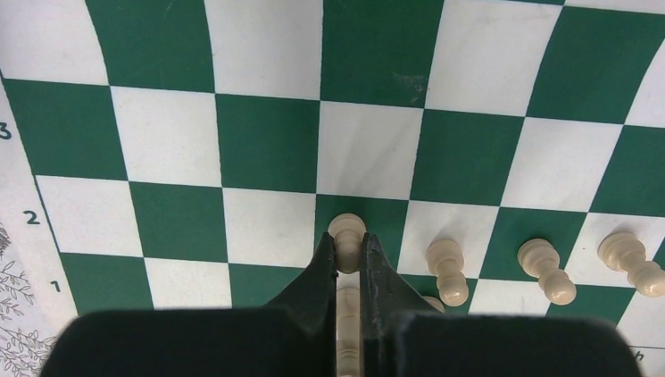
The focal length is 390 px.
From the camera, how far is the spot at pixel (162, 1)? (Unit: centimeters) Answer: 13
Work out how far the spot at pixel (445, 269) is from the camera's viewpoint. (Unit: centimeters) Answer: 15
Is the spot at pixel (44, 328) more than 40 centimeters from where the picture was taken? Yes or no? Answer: no
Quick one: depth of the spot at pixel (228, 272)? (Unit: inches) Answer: 7
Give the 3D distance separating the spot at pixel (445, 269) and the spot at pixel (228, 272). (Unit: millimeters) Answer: 94
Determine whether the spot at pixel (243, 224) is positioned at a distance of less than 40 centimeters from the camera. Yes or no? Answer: yes
